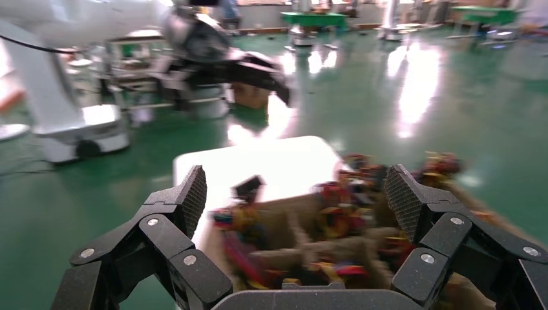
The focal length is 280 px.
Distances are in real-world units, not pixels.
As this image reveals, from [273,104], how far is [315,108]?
0.483 meters

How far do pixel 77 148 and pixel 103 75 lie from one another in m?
0.992

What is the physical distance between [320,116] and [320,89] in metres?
0.786

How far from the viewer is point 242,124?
2769 mm

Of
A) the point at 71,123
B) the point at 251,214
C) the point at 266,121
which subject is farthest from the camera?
the point at 266,121

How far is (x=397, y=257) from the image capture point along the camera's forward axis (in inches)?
15.71

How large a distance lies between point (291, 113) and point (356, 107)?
74.3cm

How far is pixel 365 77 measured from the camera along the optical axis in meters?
3.958

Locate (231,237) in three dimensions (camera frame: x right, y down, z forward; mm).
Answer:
(-55, 100, 351)

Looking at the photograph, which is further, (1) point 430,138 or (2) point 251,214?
(1) point 430,138

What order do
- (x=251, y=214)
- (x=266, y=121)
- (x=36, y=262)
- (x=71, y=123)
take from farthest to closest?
1. (x=266, y=121)
2. (x=71, y=123)
3. (x=36, y=262)
4. (x=251, y=214)

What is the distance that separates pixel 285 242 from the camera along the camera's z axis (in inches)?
17.26

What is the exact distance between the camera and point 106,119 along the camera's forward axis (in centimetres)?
216.1

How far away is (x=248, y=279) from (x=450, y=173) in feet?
1.171

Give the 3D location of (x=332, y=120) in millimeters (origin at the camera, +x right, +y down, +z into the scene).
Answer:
(574, -382, 2864)

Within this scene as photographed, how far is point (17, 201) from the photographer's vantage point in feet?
5.909

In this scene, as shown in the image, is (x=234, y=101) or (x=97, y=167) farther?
(x=234, y=101)

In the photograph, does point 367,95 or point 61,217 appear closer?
point 61,217

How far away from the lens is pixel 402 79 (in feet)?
12.790

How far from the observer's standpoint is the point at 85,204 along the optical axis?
5.873 feet

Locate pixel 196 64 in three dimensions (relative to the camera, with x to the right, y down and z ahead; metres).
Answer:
(-0.092, -0.109, 0.326)

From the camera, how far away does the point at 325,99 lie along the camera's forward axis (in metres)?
3.294

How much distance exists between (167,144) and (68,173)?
0.733 m
